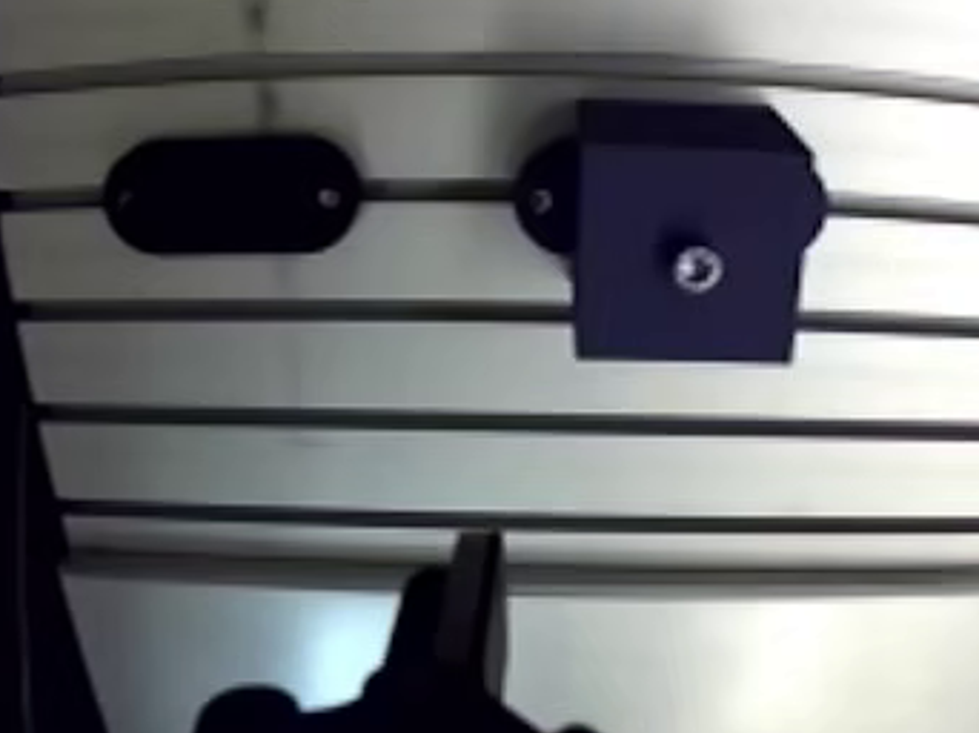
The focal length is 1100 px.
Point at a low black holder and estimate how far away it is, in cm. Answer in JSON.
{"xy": [676, 198], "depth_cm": 34.4}
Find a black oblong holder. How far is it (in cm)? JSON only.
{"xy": [256, 193], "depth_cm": 39.5}
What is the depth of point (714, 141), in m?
0.345
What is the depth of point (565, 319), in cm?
44.1
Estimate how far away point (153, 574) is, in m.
0.485
